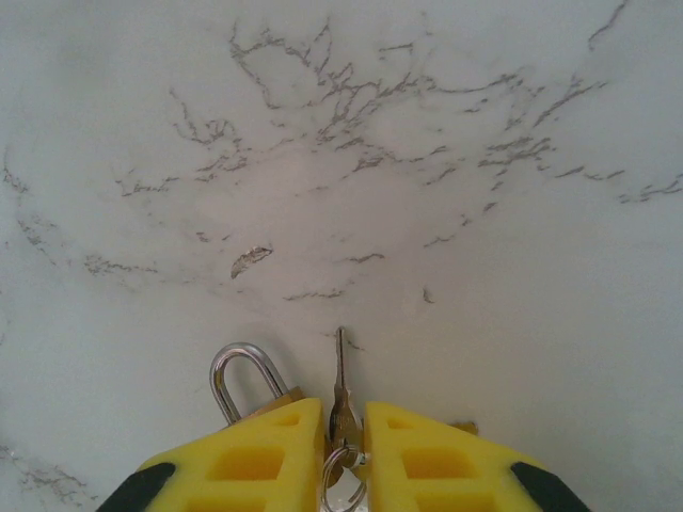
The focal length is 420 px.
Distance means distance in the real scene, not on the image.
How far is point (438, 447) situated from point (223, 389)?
0.07 m

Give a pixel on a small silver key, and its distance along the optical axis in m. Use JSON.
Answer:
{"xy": [342, 389], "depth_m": 0.103}

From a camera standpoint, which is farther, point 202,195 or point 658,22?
point 202,195

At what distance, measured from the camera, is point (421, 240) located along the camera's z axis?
9.8cm

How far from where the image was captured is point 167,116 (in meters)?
0.12

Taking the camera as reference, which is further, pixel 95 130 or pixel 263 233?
pixel 95 130

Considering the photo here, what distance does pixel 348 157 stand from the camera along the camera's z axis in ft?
0.34

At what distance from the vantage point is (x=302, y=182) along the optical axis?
0.11 m

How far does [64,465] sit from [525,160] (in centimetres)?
17.2

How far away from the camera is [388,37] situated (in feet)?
0.33

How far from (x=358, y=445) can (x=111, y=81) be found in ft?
0.43

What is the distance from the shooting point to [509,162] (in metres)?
0.09

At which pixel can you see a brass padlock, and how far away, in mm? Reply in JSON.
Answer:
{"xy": [243, 376], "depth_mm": 117}

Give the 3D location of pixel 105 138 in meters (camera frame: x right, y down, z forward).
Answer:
(-0.075, -0.039, 0.133)

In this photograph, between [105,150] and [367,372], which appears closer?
[367,372]

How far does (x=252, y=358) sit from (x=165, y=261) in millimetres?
41

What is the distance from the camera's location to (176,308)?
124 mm

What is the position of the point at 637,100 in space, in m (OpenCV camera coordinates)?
(0.059, -0.031, 0.082)

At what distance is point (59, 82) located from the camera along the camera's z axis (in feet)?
0.46
